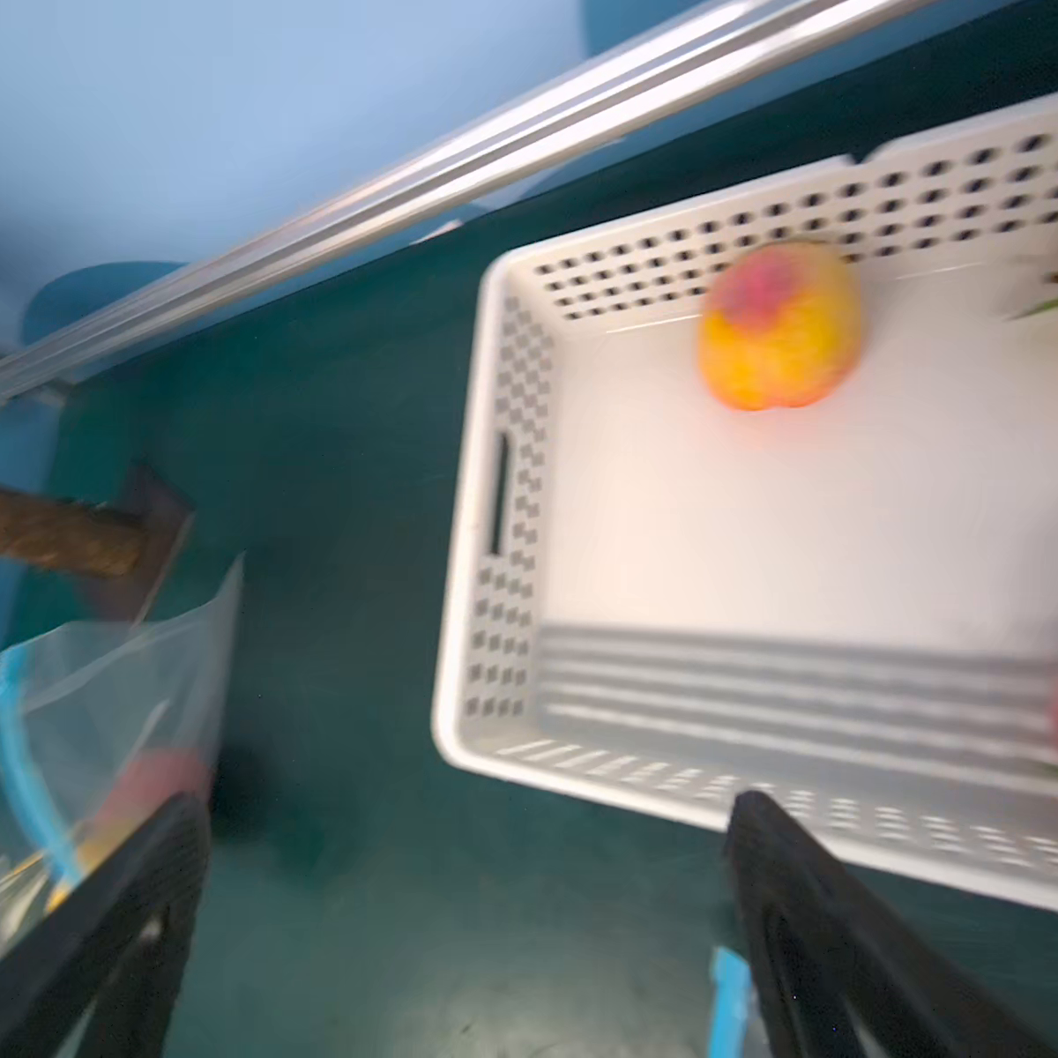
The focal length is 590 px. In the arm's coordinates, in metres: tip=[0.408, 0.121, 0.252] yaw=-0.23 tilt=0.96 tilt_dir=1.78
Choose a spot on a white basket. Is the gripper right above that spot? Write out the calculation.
White basket: pixel (795, 604)
Where the gripper would land: (679, 789)
Error right in the picture ≈ 0.049 m
Error up in the picture ≈ 0.075 m
Picture right, in the arm's axes = (cos(yaw), sin(yaw)) = (cos(-0.23), sin(-0.23)) = (0.974, -0.228)
Picture up, in the arm's axes = (-sin(yaw), cos(yaw)) = (0.228, 0.974)
Move = error right × picture right + error up × picture up = 0.049 × (0.974, -0.228) + 0.075 × (0.228, 0.974) = (0.065, 0.062) m
New position = tip + move = (0.408, 0.121) + (0.065, 0.062) = (0.473, 0.183) m
Distance to move = √(0.065² + 0.062²) = 0.090 m
Lined up (within 0.02 m)? 0.090 ≥ 0.02, so no
